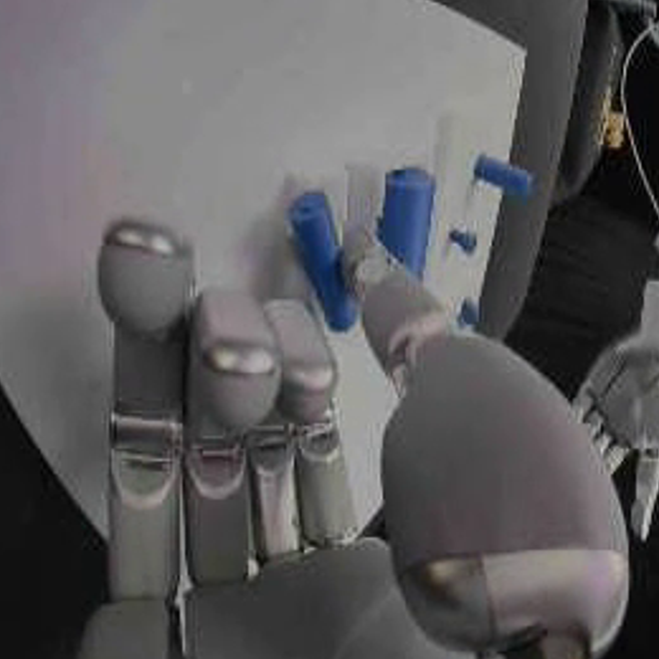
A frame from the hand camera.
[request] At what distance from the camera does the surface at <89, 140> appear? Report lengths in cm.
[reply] 7.7 centimeters
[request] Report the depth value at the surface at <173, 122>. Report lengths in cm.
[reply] 9.3 centimeters
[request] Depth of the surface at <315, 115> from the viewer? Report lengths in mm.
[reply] 132 millimeters
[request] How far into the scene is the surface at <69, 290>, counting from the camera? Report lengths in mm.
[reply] 87 millimeters
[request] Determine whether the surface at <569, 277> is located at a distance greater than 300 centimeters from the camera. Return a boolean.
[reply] false
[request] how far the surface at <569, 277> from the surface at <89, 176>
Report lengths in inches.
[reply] 72.8 inches
